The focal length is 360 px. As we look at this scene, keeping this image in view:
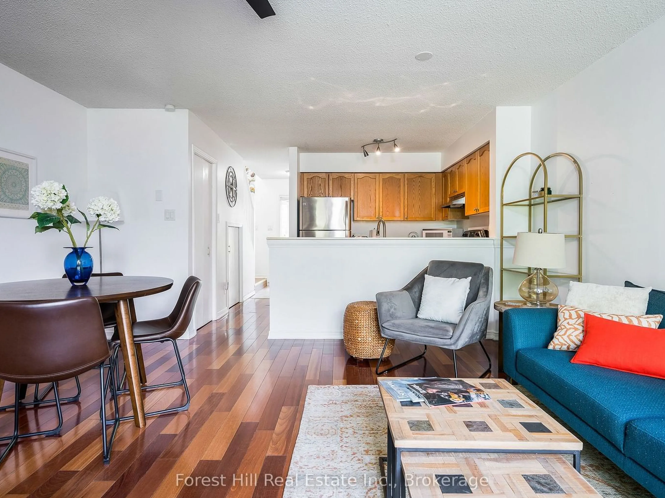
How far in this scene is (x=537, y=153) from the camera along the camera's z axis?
12.4 feet

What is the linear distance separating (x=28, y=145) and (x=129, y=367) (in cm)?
242

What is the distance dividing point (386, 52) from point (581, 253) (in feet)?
7.57

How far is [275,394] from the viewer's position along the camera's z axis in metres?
2.47

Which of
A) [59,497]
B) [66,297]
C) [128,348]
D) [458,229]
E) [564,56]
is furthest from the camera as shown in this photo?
[458,229]

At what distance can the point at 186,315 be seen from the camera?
229 centimetres

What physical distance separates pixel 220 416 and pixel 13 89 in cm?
317

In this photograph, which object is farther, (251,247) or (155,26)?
(251,247)

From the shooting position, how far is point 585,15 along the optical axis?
7.49ft

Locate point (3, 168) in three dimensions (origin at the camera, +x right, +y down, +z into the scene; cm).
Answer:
(-264, -64, 290)

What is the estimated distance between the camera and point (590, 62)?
2.90 meters

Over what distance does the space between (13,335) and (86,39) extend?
7.00 feet

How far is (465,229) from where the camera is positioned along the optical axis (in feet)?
19.4

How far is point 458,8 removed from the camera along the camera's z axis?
2193 millimetres

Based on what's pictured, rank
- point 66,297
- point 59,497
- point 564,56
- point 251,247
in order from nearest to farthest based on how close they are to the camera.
point 59,497 < point 66,297 < point 564,56 < point 251,247

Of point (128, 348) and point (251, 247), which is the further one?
point (251, 247)

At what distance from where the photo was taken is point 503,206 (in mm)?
3854

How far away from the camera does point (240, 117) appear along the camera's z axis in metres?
4.13

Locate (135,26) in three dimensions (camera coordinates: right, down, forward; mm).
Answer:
(-1305, -1471, 2399)

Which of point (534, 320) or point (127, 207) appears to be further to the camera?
point (127, 207)

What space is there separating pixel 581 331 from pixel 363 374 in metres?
1.52

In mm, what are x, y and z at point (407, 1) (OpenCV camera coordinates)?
(437, -1456, 2128)

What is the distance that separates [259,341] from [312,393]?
4.82 ft
